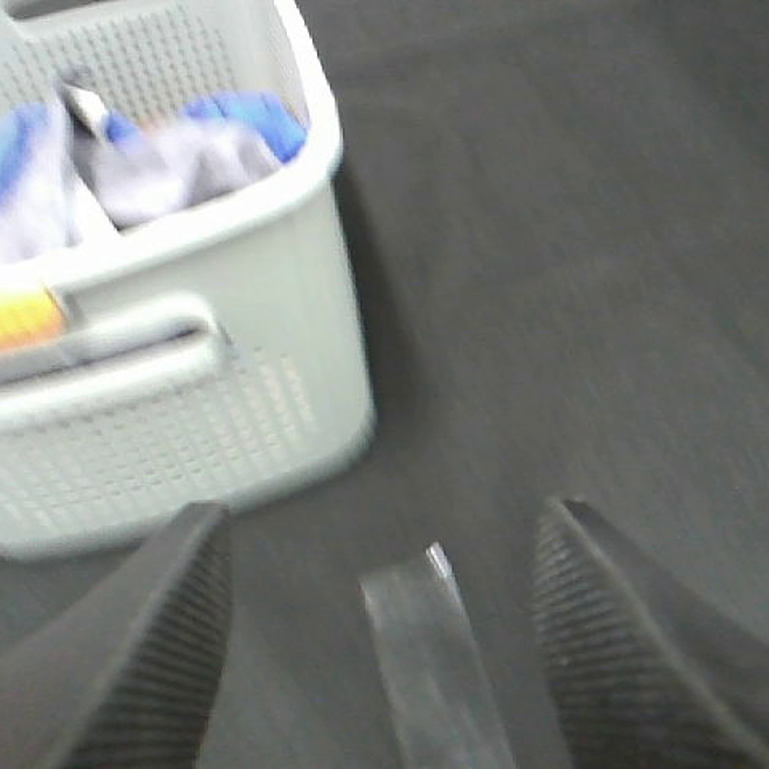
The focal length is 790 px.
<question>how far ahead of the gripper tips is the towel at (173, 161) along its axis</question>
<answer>About 15.7in, forward only.</answer>
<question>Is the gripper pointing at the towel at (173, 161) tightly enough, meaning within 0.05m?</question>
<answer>No.</answer>
